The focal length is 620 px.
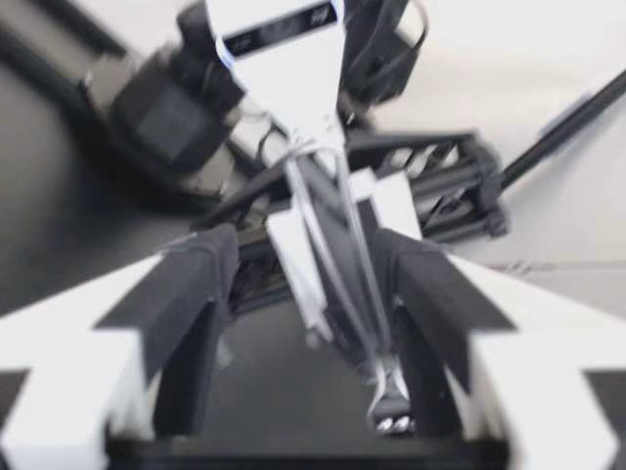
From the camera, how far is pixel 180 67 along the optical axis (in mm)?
689

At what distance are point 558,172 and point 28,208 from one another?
70.1 cm

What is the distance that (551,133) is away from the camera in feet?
2.938

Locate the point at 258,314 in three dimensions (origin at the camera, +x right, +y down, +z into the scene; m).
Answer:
(-0.058, 0.080, 0.703)

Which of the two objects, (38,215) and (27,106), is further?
(27,106)

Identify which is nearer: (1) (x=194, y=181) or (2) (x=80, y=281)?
(2) (x=80, y=281)

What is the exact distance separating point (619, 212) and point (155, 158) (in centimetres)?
61.1

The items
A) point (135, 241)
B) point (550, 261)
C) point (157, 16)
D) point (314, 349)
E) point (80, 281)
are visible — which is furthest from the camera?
point (157, 16)

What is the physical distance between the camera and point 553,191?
0.895 metres

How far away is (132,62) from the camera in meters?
0.887

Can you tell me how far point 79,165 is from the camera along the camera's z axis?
63.8 cm

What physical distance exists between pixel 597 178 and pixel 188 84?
22.24 inches

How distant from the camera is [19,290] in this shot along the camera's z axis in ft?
1.538

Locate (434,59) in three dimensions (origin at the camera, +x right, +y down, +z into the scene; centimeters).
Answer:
(20.1, -29.8, 100.3)

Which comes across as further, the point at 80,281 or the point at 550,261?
the point at 550,261

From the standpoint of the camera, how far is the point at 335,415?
0.682 metres

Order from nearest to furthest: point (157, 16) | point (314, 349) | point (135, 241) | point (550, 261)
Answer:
point (135, 241) < point (314, 349) < point (550, 261) < point (157, 16)

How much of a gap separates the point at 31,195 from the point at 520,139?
0.721 metres

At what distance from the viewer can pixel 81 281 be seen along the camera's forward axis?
0.526 metres

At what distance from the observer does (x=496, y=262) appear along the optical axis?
93.2 cm

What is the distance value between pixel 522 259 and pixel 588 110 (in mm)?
227

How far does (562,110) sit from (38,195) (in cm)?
74.1

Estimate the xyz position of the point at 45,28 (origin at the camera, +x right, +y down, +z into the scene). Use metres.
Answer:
(-0.332, -0.270, 0.782)
